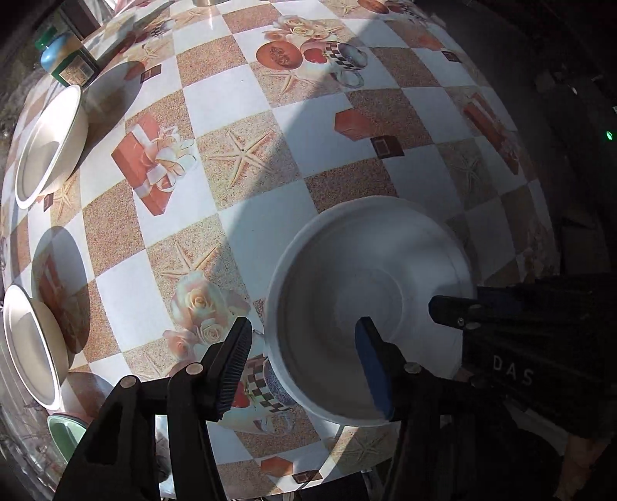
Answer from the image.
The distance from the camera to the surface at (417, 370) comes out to 70 mm.
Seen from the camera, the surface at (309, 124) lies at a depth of 162 mm.
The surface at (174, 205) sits 154 mm from the camera.
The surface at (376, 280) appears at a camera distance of 155 mm.
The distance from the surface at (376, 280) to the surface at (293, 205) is 77 mm.
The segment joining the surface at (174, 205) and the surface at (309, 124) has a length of 119 mm.
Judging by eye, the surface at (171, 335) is 152 mm from the camera.
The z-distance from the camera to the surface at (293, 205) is 161 mm.
